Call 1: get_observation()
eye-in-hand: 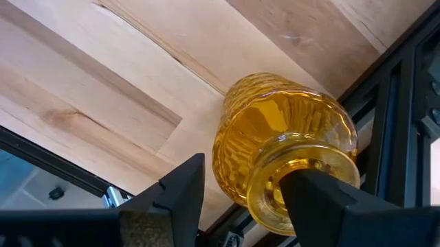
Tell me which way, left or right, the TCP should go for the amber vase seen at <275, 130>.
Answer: right
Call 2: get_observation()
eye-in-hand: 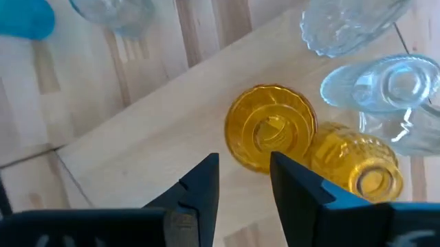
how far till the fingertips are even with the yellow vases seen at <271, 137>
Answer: about 4.9 centimeters
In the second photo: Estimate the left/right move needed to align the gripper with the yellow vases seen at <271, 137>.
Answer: right 2.2 centimeters
